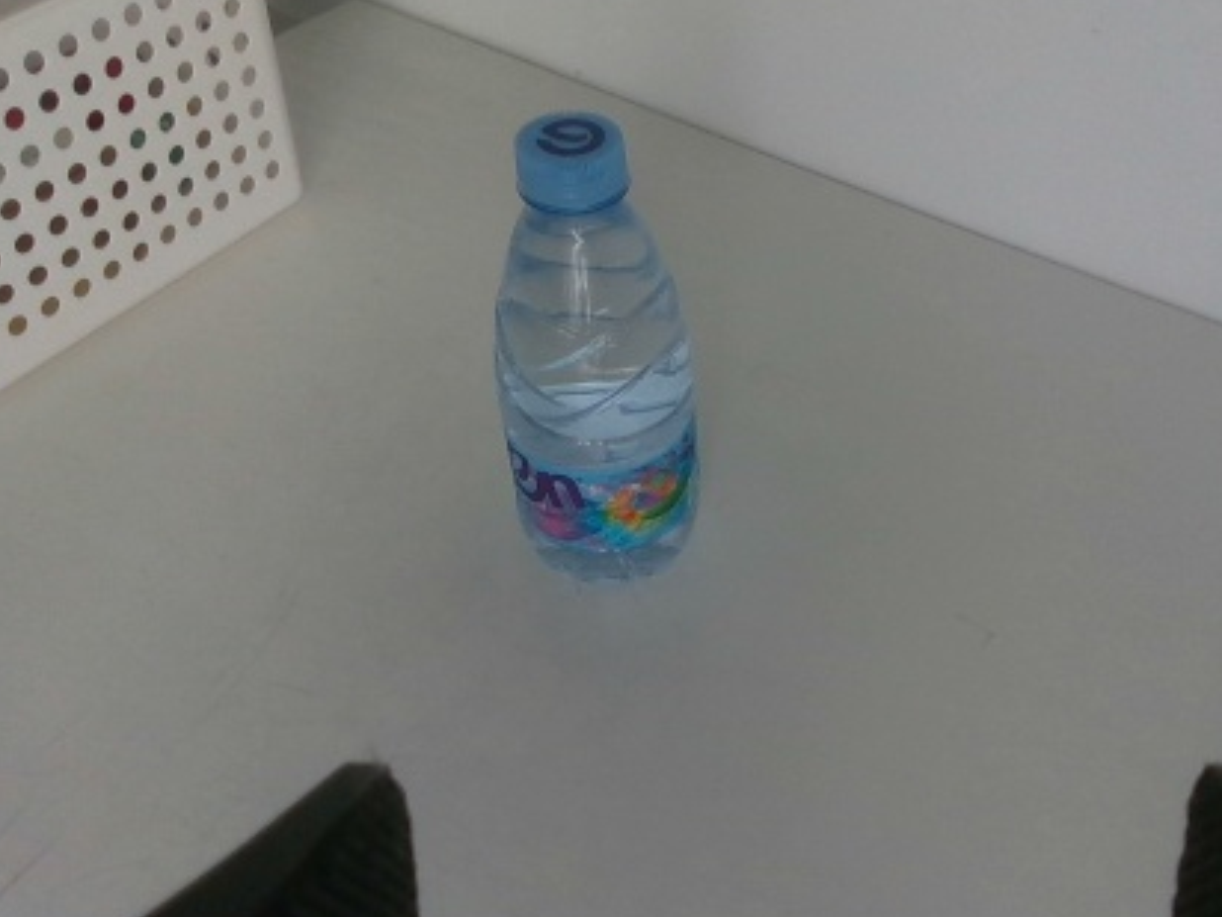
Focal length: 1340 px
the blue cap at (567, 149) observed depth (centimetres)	38
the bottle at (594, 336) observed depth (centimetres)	40
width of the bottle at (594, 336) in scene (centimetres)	6
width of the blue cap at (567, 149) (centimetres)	3
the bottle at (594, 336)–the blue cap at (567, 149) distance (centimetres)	5
